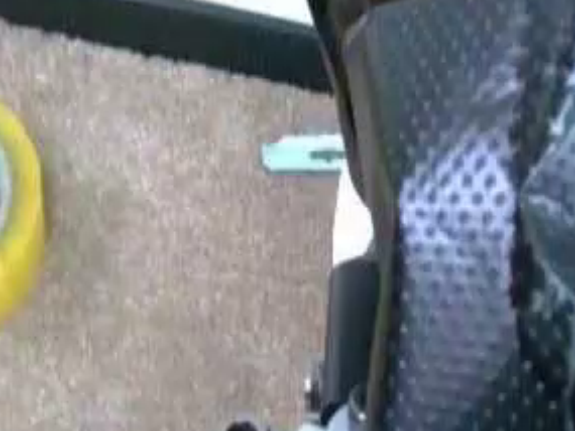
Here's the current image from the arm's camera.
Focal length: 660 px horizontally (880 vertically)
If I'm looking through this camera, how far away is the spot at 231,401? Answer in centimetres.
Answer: 45.7cm.
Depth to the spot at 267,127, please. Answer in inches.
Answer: 21.7in.
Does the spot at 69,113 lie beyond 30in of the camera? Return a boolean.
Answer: False
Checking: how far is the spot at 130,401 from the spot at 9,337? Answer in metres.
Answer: 0.084m.
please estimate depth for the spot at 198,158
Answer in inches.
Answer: 20.8in.
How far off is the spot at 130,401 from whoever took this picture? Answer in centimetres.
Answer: 44.6cm.
